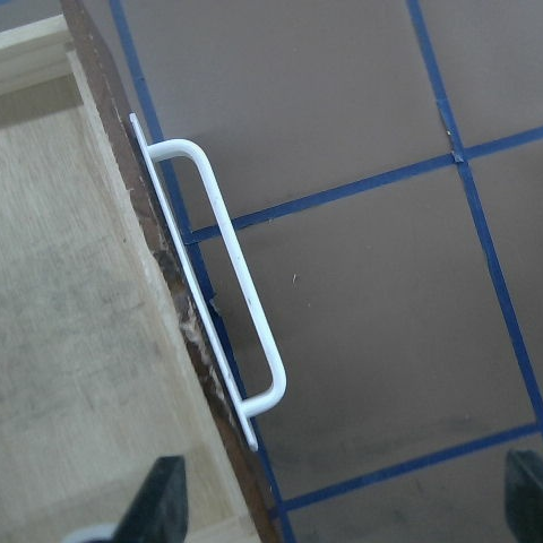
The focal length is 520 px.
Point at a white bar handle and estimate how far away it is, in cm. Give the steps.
Location: (261, 402)
Edge pixels: (169, 141), (266, 410)
Span in the image = √((266 - 169)² + (410 - 141)²) = 286 px
Physical span ≈ 16.2 cm
Distance from the camera = focal length × physical span / span in the image = 520 × 16.2 / 286 = 29.5 cm
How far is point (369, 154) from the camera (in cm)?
44.0
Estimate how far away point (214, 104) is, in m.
0.438
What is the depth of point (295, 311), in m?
0.443
